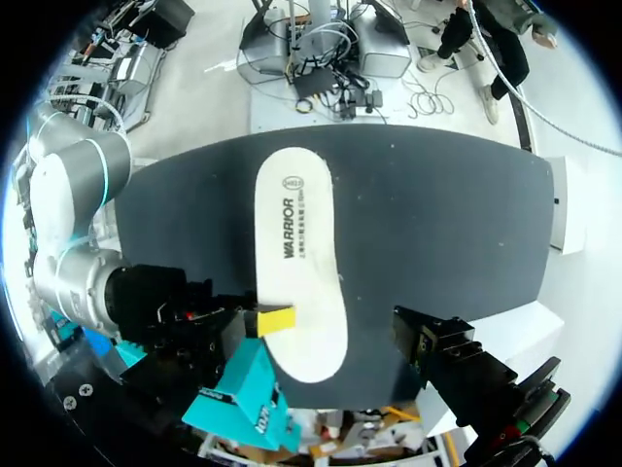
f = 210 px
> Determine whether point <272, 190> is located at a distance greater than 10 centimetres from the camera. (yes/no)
yes
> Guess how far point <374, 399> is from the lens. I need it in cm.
41.2 centimetres
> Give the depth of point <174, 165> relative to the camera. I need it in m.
0.317 metres
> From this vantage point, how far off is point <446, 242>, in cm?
30.8 centimetres
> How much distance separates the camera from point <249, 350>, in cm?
35.0 centimetres
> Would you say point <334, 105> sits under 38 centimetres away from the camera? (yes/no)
no
